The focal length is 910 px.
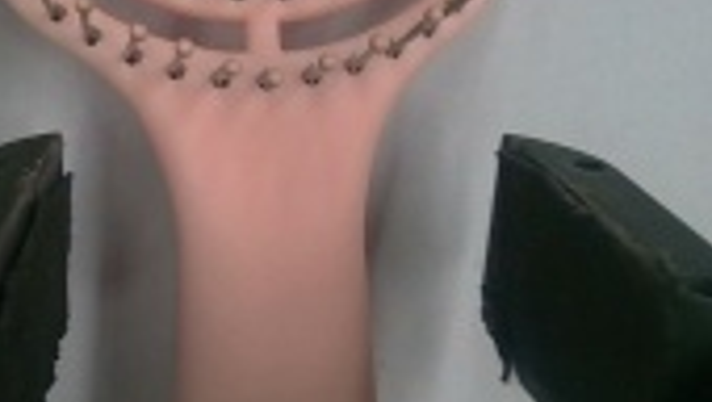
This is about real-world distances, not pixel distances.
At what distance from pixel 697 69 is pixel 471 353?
0.049 metres

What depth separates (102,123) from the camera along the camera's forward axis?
0.371 ft

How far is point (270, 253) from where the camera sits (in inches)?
3.41

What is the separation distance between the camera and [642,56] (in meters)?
0.130

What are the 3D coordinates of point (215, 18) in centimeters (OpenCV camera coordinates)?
(-1.4, -1.8, 8.9)

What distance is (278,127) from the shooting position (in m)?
0.088

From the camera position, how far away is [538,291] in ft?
0.291

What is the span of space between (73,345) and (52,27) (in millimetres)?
46

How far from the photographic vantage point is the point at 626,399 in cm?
7.5

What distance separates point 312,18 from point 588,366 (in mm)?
41

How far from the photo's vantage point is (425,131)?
0.124 m

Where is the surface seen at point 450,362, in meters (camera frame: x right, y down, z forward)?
(0.012, 0.021, 0.126)

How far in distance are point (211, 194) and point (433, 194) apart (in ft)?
0.149

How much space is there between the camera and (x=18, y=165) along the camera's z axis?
87 mm

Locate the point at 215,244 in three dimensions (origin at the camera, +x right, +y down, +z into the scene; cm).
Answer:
(-1.4, 0.4, 8.6)

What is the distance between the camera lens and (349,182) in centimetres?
8.9
